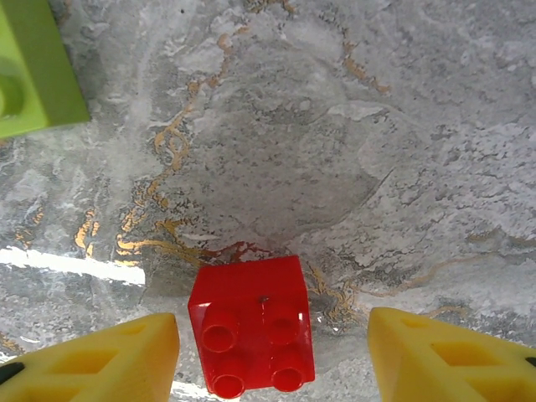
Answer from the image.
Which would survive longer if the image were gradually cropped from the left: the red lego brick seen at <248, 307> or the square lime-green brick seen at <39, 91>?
The red lego brick.
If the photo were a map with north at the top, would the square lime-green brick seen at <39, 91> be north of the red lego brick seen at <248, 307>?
Yes.
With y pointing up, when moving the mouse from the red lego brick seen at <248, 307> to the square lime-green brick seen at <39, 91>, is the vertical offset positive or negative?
Positive.
